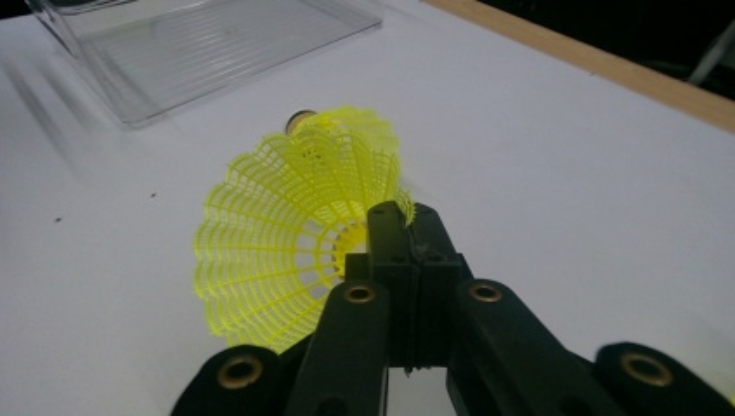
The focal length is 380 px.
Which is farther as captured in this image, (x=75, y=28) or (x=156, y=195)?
(x=75, y=28)

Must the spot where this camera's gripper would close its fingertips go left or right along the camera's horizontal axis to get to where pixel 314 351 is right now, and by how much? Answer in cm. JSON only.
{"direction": "left", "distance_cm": 1.7}

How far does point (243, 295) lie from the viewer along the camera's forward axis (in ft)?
0.540

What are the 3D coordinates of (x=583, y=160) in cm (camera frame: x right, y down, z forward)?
(14.5, -3.2, 25.1)

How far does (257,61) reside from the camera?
0.317m

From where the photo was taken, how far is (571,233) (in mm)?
210

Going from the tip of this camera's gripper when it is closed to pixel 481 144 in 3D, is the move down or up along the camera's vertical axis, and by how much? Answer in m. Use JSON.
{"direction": "up", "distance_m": 0.050}

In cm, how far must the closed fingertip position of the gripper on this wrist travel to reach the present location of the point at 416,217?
0.7

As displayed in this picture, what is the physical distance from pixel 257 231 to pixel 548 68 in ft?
0.960

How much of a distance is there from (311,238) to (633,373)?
152 millimetres

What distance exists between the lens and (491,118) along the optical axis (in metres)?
0.277

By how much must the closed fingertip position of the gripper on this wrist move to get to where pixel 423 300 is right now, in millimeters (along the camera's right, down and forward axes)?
(3, 13, -31)

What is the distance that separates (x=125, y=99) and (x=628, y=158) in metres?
0.359

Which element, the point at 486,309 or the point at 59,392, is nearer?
the point at 486,309

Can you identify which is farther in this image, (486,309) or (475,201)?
(475,201)

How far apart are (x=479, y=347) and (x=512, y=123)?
9.60 inches

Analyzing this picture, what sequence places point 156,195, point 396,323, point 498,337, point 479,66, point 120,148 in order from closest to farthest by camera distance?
point 498,337 < point 396,323 < point 156,195 < point 120,148 < point 479,66

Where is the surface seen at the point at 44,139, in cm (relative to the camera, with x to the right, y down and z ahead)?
(-21.2, -4.5, 24.6)

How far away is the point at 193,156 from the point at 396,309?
0.204 m

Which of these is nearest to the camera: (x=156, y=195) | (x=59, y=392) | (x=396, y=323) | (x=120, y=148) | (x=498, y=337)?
(x=498, y=337)

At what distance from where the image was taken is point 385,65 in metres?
0.323

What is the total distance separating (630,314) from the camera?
0.179 meters

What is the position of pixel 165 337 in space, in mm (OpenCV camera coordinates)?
(-88, 57, 164)

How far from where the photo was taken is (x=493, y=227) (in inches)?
8.27

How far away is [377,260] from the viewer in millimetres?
83

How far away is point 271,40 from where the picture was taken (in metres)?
0.342

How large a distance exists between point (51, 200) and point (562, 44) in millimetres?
466
